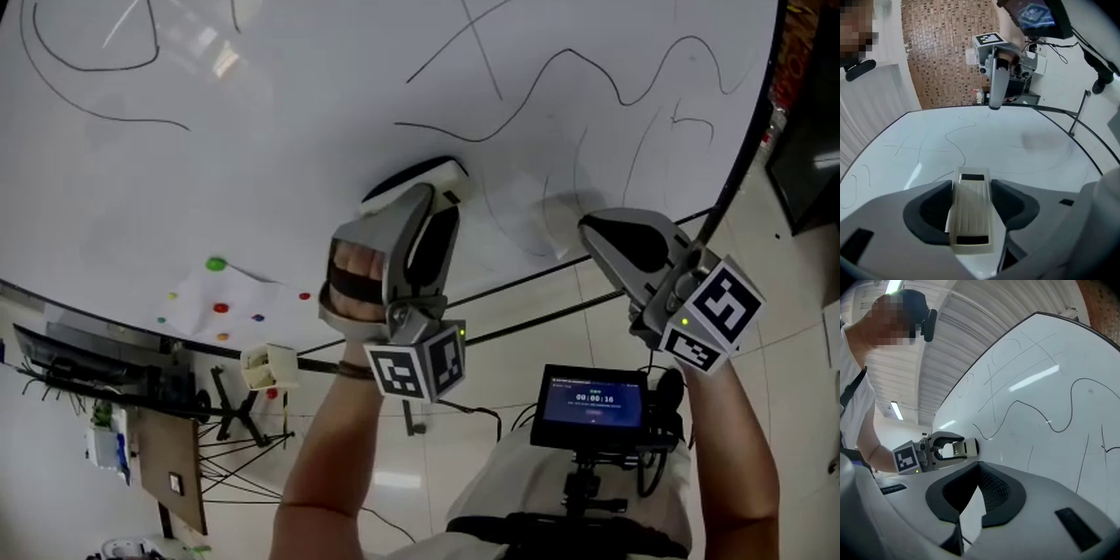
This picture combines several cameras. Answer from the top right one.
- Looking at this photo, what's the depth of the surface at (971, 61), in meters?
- 0.994 meters
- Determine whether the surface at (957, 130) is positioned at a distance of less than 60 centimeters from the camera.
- Yes
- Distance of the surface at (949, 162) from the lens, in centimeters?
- 17.2 centimeters
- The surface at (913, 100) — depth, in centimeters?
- 157.6 centimeters
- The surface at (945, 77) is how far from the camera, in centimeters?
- 134.5 centimeters
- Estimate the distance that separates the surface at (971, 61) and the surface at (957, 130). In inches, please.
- 55.9 inches
